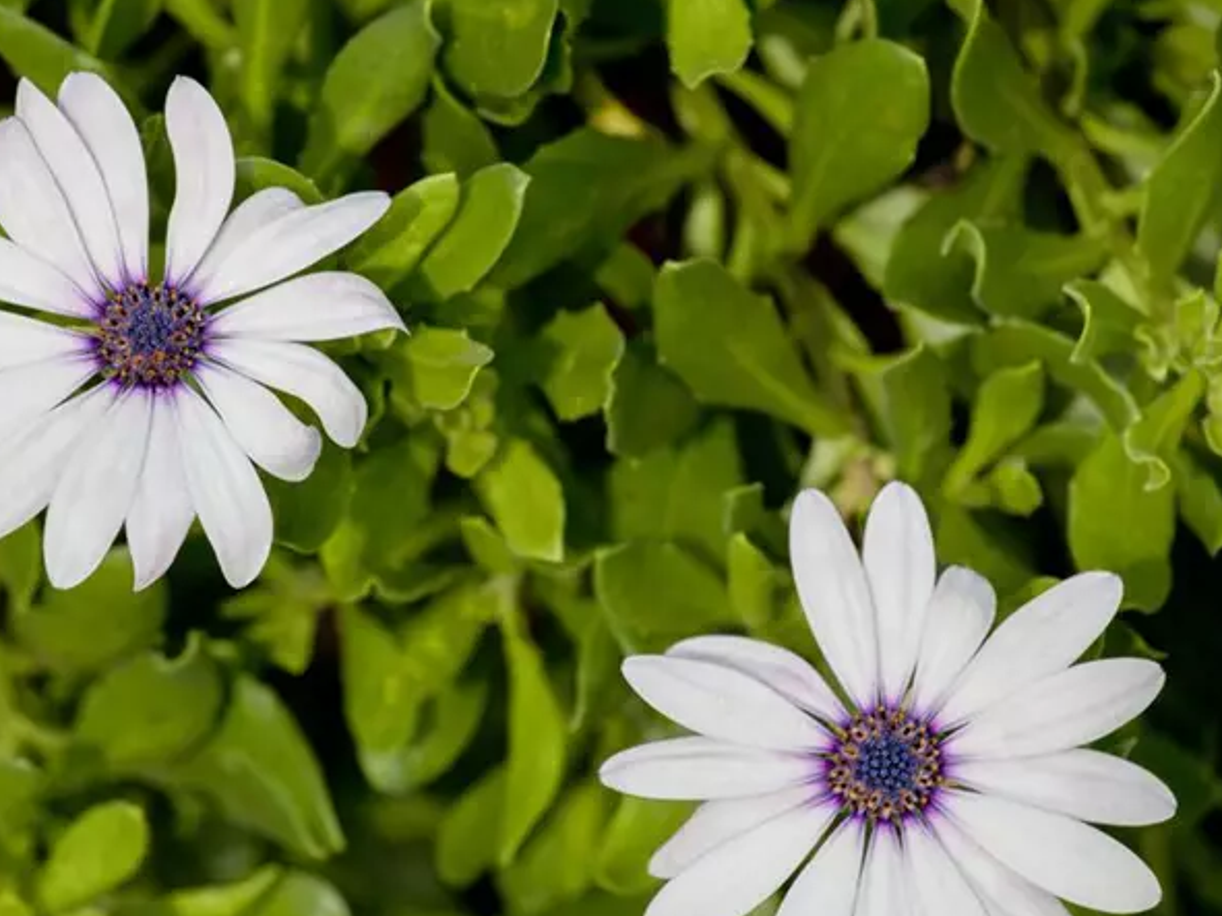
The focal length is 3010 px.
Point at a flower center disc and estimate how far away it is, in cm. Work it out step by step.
Pixel: (886, 766)
Edge pixels: (836, 797), (933, 733)
Size in pixels = √((933 − 836)² + (797 − 733)²) = 116 px
True size ≈ 1.1 cm
Depth = focal length × true size / size in pixels = 3010 × 1.1 / 116 = 28.5 cm
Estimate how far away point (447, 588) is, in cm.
34.1
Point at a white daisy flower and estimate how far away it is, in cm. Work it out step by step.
Pixel: (900, 782)
Edge pixels: (611, 786), (1161, 782)
Size in pixels = √((1161 − 611)² + (786 − 782)²) = 550 px
True size ≈ 5.3 cm
Depth = focal length × true size / size in pixels = 3010 × 5.3 / 550 = 29.0 cm
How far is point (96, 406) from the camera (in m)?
0.284
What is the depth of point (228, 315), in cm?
28.4
